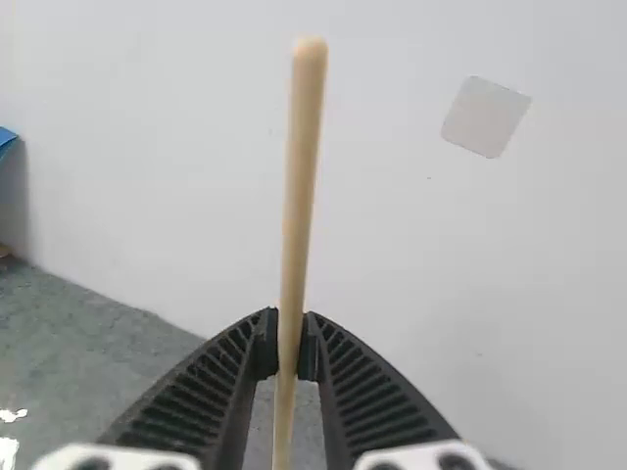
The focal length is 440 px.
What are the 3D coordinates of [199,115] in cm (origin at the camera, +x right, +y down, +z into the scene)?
(-13.4, -13.1, 48.3)

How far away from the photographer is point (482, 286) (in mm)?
475

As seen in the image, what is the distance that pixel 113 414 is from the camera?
1.490 feet

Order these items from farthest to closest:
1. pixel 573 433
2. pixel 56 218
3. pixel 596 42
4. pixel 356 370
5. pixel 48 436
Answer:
1. pixel 56 218
2. pixel 573 433
3. pixel 48 436
4. pixel 596 42
5. pixel 356 370

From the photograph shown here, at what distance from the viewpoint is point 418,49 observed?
40.2 cm

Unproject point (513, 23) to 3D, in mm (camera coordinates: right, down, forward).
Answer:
(162, -179, 375)

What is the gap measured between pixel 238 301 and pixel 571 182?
15.67 inches

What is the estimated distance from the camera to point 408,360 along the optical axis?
539 millimetres

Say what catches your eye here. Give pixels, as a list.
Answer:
- wooden chopstick (299, 176)

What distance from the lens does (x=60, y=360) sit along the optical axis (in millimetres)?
494

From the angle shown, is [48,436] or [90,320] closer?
[48,436]

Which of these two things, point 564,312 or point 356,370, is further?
point 564,312

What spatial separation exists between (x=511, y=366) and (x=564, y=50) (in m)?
0.333

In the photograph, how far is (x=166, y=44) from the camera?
0.462 meters

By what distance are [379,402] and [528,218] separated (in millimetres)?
398

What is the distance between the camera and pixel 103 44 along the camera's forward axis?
1.576 feet

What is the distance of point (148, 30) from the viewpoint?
1.514ft

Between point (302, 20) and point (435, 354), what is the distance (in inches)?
15.45
